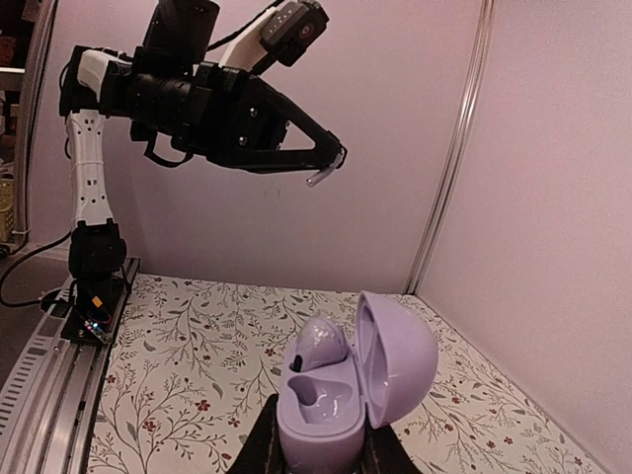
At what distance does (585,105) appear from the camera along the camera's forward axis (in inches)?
19.12

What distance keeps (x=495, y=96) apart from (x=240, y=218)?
69.5cm

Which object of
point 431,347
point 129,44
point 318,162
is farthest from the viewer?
point 129,44

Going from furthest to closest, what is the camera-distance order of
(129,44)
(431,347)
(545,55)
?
(545,55), (129,44), (431,347)

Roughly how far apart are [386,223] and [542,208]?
0.396 m

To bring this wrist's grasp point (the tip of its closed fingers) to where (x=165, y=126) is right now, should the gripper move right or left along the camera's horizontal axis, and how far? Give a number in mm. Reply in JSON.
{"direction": "left", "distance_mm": 123}

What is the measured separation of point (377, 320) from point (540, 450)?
0.553 metres

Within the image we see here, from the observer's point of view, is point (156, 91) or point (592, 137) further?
point (592, 137)

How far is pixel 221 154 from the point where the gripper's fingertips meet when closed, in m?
0.173

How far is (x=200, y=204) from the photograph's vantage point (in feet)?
2.285

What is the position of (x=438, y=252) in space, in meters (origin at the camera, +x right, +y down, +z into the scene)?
(0.331, 0.046, 0.872)

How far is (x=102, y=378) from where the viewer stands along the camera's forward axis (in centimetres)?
35.1

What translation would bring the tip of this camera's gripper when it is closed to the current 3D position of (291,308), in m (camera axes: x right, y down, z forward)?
(-0.052, 0.097, 0.581)

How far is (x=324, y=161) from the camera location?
21.2 cm

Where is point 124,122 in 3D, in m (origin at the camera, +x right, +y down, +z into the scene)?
(-0.390, -0.229, 0.583)

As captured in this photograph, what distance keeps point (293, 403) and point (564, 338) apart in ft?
2.127

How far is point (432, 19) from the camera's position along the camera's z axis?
70.0 cm

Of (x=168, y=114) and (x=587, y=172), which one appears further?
(x=587, y=172)

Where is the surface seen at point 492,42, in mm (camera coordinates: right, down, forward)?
(474, -519, 721)

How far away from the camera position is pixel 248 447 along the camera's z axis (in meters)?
0.064

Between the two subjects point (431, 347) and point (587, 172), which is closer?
point (431, 347)

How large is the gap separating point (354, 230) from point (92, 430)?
27.47 inches

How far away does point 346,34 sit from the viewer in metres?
0.658

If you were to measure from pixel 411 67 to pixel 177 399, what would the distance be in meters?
0.825

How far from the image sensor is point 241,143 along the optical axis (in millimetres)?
213

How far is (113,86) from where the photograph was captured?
259 millimetres

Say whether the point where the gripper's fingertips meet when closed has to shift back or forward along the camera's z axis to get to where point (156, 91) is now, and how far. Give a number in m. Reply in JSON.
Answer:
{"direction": "forward", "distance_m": 0.143}
